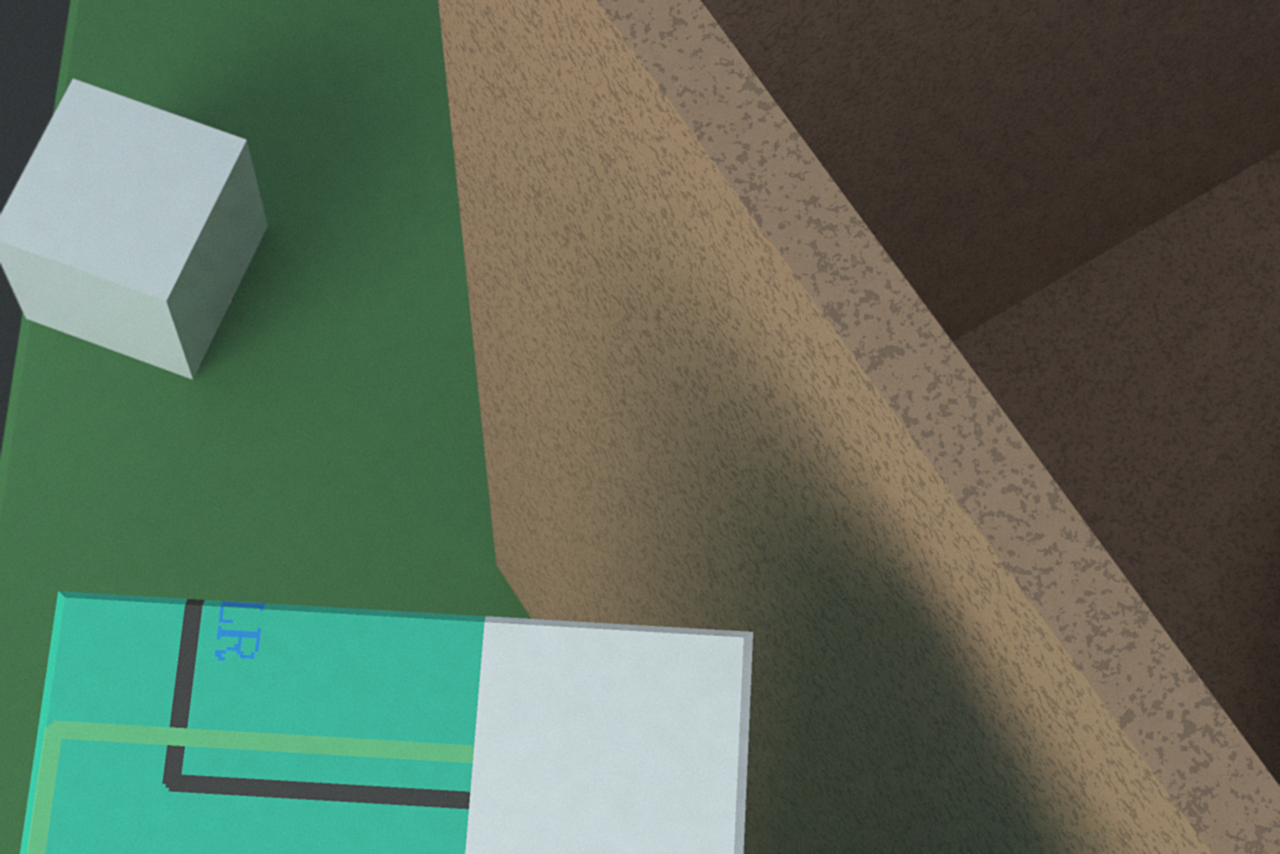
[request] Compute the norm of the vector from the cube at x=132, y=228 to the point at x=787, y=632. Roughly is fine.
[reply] 7 inches
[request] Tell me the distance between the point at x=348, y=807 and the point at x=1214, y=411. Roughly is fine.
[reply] 11 inches
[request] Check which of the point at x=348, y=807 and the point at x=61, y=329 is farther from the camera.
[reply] the point at x=61, y=329
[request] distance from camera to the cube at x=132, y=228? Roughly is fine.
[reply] 17 inches
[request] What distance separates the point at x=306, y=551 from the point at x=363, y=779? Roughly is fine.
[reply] 9 inches
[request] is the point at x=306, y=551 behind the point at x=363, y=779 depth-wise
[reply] yes
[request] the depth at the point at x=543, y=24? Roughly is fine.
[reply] 10 inches
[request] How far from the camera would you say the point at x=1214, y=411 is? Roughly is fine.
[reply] 18 inches
